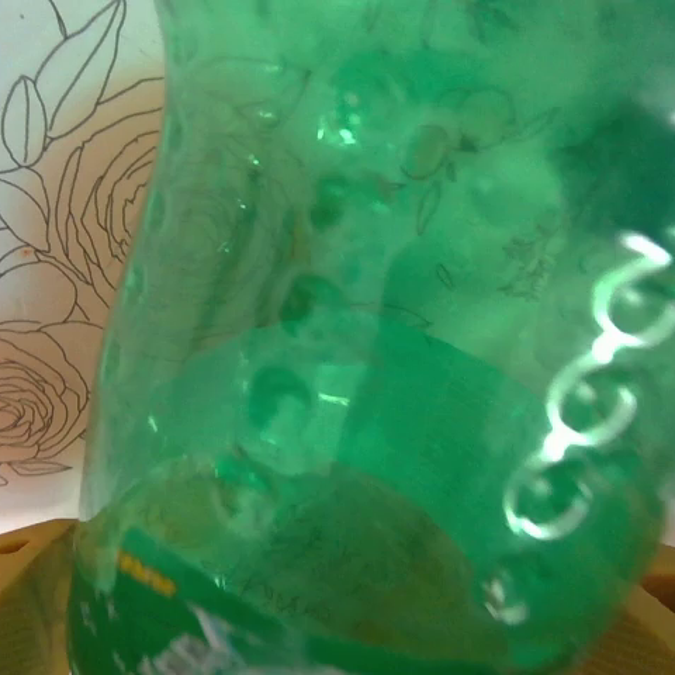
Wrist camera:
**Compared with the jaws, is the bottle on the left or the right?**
In the photo, the bottle is found to the right of the gripper.

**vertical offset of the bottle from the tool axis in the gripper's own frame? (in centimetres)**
In the wrist camera image, the vertical offset of the bottle from the gripper's pointing line is 5.3cm up.

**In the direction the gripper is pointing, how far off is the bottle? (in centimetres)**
The gripper's remaining advance to be level with the bottle is 1.7cm.

